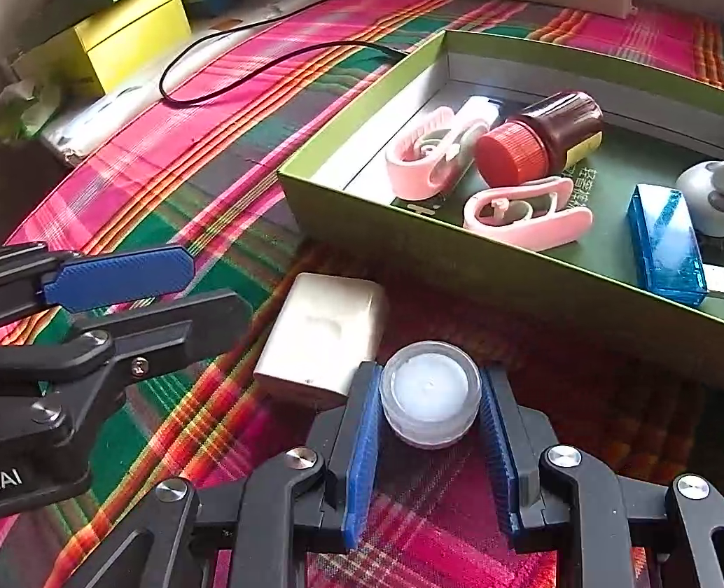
Operator: Find out if the blue translucent case at (667, 246) is farther than 70 mm from the camera
Return a boolean.
Robot: true
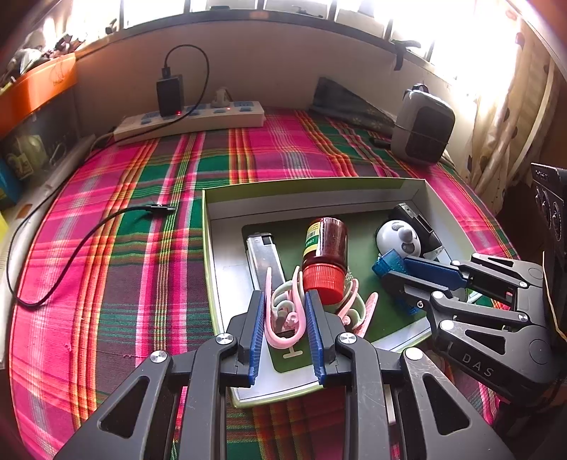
Operator: Find out if the silver lighter at (264, 255) is farther than 300 mm from the camera
Return a boolean.
Robot: false
